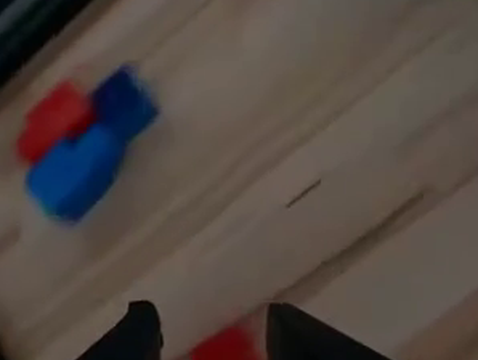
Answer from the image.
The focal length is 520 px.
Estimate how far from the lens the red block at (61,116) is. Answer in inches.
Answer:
The camera is 12.3 inches from the red block at (61,116).
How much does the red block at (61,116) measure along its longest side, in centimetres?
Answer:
5.5 centimetres, roughly.
